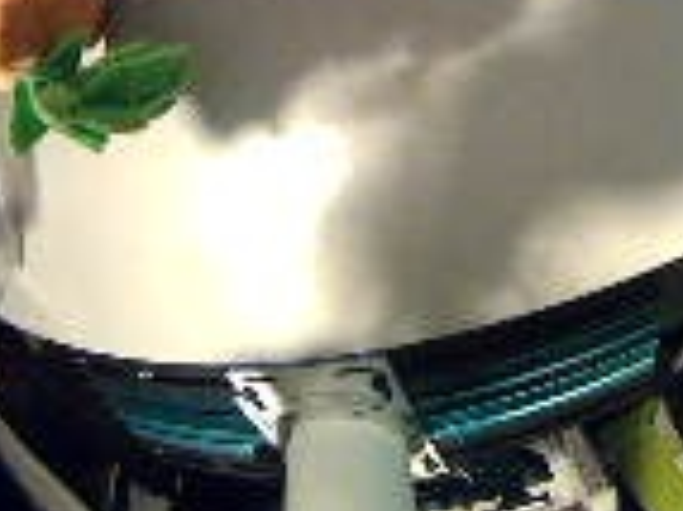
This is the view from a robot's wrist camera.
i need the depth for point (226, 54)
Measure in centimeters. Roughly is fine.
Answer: 15
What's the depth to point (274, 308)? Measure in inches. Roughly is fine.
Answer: 9
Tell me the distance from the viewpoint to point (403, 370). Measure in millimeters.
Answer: 302
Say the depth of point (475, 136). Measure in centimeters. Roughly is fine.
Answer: 15
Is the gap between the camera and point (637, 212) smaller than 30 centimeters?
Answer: Yep
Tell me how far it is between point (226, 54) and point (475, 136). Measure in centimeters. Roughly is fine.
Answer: 12
